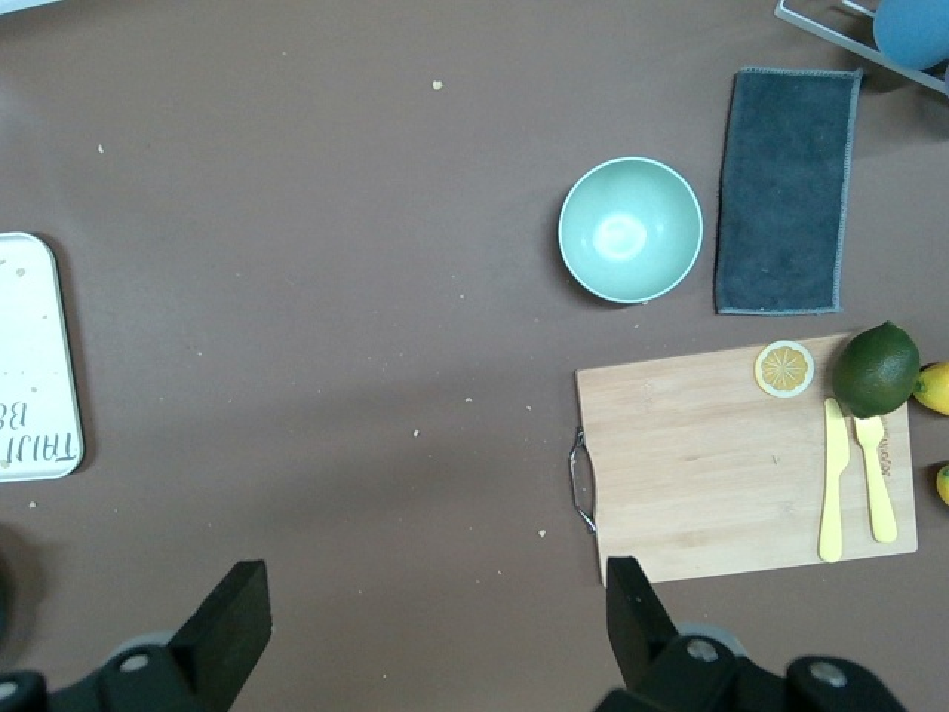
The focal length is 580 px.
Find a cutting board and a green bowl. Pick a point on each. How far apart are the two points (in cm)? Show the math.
Cutting board: at (706, 463), depth ≈ 59.0 cm
Green bowl: at (630, 215), depth ≈ 56.8 cm
Difference across the image ≈ 26.4 cm
Depth difference = 59.0 - 56.8 = 2.2 cm
Distance = √(difference across the image² + depth difference²) = √(26.4² + 2.2²) = 26.5 cm
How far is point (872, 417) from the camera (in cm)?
54.3
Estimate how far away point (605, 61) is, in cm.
56.4
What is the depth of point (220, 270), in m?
0.599
